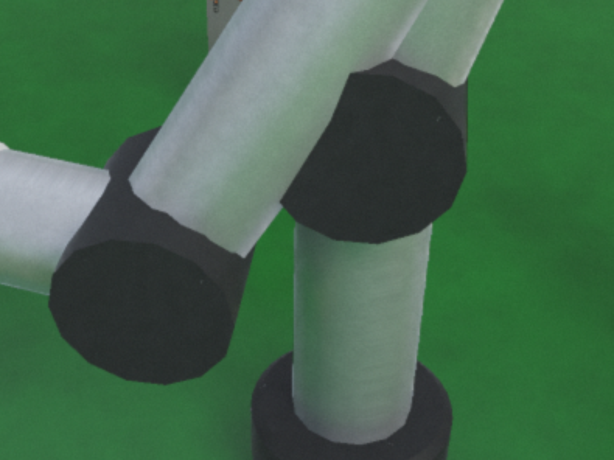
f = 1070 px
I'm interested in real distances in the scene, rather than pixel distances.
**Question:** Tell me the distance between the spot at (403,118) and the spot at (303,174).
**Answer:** ~0.039 m

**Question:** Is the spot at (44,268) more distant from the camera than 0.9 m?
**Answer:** No

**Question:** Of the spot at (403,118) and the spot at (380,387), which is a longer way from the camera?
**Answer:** The spot at (380,387)

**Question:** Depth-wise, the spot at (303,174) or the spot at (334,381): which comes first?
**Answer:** The spot at (303,174)

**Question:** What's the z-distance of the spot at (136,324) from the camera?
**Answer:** ~0.371 m

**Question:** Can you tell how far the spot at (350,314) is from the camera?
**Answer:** ~0.409 m

